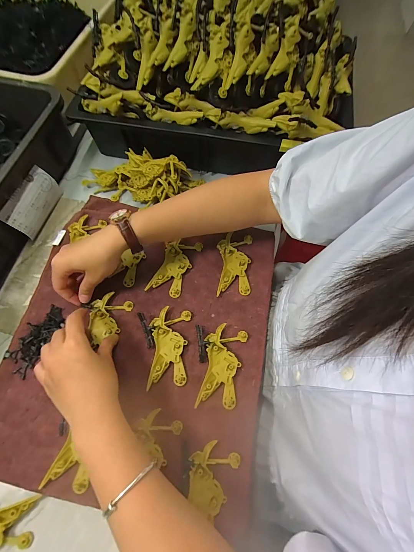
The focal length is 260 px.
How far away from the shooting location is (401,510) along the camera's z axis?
0.151m

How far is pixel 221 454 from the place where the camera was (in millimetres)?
300

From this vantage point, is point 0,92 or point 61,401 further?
point 0,92

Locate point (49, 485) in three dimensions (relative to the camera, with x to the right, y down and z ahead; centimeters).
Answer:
(-17.7, 23.6, 29.1)

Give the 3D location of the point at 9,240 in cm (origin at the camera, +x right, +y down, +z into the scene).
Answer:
(-29.5, -5.3, 38.6)

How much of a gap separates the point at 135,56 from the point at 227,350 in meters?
0.449

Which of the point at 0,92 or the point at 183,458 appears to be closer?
the point at 183,458

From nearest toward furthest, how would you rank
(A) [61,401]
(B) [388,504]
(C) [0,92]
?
(B) [388,504], (A) [61,401], (C) [0,92]

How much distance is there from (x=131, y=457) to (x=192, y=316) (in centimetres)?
17.7

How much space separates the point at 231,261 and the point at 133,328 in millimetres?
172

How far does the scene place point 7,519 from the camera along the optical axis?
274 mm

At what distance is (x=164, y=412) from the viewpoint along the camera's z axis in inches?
12.40

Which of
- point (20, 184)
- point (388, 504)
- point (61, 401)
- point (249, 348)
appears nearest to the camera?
point (388, 504)

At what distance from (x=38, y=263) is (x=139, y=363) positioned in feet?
0.764

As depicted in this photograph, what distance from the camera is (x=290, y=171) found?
0.282 m

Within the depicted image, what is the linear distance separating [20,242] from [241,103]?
401mm

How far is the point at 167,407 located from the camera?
319 mm

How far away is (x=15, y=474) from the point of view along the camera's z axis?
0.968ft

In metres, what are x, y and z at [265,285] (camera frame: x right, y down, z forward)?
(0.088, 0.014, 0.390)

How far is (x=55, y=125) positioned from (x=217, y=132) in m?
0.265

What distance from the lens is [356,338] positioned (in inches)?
7.91

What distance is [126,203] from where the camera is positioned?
44.9cm
